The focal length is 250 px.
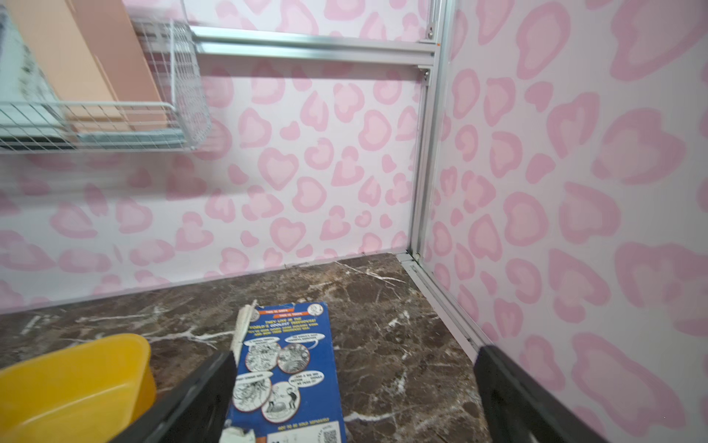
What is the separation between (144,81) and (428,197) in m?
0.506

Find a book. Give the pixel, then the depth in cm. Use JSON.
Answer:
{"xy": [283, 364], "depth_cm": 29.2}

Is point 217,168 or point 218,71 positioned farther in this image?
point 217,168

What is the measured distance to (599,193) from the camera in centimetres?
25.9

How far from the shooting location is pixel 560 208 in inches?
11.70

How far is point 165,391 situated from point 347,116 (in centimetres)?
46.9

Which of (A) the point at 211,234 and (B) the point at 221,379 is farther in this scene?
(A) the point at 211,234

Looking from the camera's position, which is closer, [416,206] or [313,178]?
[313,178]

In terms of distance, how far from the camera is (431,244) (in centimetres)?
57.1

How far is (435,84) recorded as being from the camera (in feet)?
1.509

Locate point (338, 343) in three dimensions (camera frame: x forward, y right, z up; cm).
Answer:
(35.2, -1.7, -16.0)

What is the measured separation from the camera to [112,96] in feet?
0.823

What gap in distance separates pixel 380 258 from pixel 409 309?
0.152 m

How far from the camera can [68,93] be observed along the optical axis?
0.789ft

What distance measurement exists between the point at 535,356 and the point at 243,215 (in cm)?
52.7

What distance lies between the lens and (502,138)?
1.198 feet

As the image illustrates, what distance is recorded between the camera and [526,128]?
0.329m

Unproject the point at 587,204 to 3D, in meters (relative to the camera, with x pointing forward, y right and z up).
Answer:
(0.270, 0.259, 0.018)
